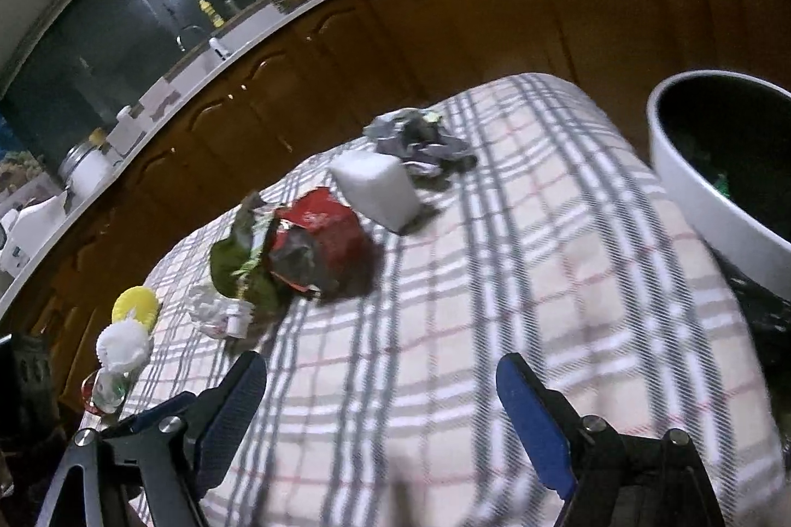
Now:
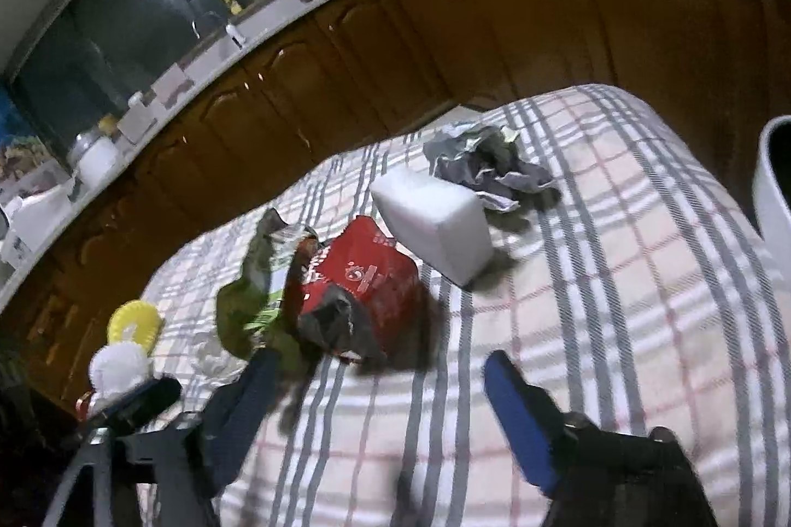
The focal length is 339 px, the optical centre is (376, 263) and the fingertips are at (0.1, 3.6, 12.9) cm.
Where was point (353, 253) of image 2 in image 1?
[311, 207]
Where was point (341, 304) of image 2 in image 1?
[305, 249]
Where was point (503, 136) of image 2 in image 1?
[426, 118]
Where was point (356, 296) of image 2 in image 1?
[311, 232]
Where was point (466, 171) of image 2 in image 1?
[400, 147]
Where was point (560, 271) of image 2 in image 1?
[470, 212]
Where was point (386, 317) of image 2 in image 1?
[336, 252]
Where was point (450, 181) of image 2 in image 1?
[385, 154]
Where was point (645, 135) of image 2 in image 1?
[551, 105]
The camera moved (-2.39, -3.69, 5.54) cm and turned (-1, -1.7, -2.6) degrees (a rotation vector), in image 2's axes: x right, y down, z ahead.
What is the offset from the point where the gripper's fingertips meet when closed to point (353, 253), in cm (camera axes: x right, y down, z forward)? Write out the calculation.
Match in image 1: (311, 207)
Lens distortion: small
Without the rotation = (311, 207) rotated by (1, 1.7, 2.6) degrees = (324, 199)
Shift in y = 199 − 253 = -54 px
Pixels from centre = 199 − 263 = -64 px
Depth = (focal length × move down − pixels from centre × move ahead) / shift = (339 × (-3.69) − (-64) × 5.54) / (-54) = (-1250.91 − (-354.56)) / (-54) = -896.35 / (-54) = 16.6 cm
Right of the camera = (x − centre x) × depth / focal length = (353 − 376) × 16.6 / 339 = -1.1 cm
Down from the camera = (y − centre y) × depth / focal length = (253 − 263) × 16.6 / 339 = -0.5 cm
Offset = (right, down, depth) − fingertips = (-1.1, -0.5, 16.6) − (0.1, 3.6, 12.9) = (-1.2, -4.1, 3.7) cm
Between the fingers? no
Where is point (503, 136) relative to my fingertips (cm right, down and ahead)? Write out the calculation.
Match in image 1: (426, 118)
Lens distortion: too large to triangulate
Depth by eye ≈ 17.9 cm
Right of the camera ≈ 7.4 cm
Down from the camera ≈ -7.5 cm
Offset = (right, down, depth) − fingertips = (7.4, -7.5, 17.9) − (0.1, 3.6, 12.9) = (7.3, -11.1, 5.0) cm
Between the fingers? no
